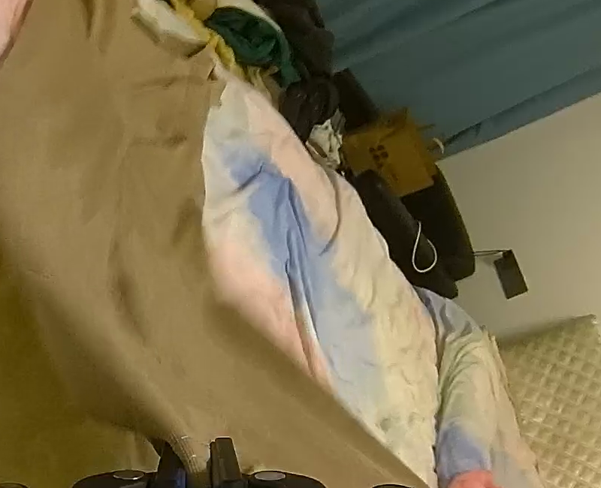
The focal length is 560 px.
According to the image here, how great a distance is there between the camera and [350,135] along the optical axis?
2096 mm

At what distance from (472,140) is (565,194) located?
49.5 cm

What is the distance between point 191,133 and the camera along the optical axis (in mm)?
576

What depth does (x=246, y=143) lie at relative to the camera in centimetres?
75.6

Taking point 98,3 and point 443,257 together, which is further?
point 443,257

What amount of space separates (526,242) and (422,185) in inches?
18.16

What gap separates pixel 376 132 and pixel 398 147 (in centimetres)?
10.0

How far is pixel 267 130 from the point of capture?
0.841 meters

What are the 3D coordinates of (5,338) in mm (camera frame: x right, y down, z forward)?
(-159, 49, 273)

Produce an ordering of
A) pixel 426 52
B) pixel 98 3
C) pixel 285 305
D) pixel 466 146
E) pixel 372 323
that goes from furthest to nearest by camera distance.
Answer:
pixel 466 146 > pixel 426 52 > pixel 372 323 > pixel 285 305 > pixel 98 3

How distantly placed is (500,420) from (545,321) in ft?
2.187

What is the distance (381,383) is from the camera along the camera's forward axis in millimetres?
874

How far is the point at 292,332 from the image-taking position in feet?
2.150

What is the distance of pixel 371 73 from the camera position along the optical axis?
2082mm

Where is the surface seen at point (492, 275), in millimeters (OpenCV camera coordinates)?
(733, 104, 2058)

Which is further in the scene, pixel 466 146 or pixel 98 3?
pixel 466 146

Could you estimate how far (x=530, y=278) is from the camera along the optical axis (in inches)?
77.53

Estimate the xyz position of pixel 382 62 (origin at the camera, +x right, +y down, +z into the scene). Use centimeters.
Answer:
(32.6, -68.6, 205.2)

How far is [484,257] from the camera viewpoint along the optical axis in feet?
6.947

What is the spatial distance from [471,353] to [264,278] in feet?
2.877

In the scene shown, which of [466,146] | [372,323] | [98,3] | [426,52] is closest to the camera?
[98,3]

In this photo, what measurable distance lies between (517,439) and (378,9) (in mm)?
1454
